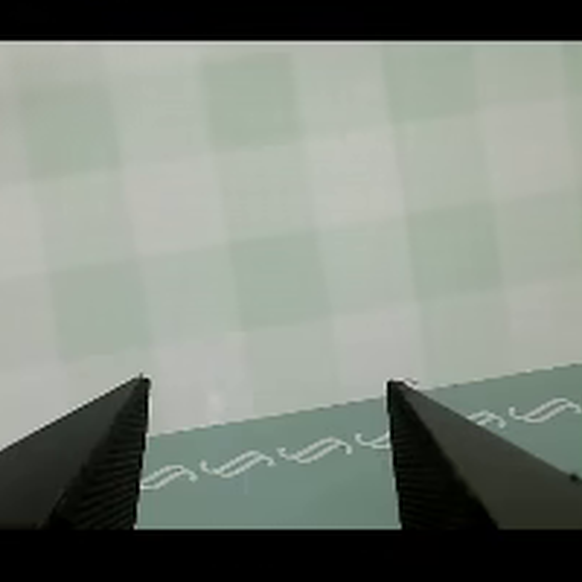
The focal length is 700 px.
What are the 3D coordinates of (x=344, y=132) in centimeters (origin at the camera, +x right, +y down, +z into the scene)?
(2.3, -6.7, 29.6)

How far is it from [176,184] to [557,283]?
16.9cm

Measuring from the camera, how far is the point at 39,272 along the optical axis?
0.954 ft

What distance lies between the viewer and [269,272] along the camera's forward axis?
0.973 ft

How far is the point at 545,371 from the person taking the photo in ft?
1.003

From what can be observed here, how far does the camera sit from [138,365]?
0.295m

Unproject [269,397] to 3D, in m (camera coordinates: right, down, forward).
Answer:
(-0.009, 0.045, 0.299)

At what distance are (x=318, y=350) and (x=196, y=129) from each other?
4.20 inches

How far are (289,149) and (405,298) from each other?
0.080 metres

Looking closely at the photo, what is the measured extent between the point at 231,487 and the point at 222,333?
0.067 m

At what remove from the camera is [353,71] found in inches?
11.62

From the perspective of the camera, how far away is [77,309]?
29.2 cm

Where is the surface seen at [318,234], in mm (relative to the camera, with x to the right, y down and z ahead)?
(12, -24, 297)

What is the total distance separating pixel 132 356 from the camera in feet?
0.966

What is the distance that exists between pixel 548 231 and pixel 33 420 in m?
0.235

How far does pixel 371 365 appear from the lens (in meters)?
0.301

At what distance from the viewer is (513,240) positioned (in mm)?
302

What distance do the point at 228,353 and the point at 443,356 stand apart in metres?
0.093
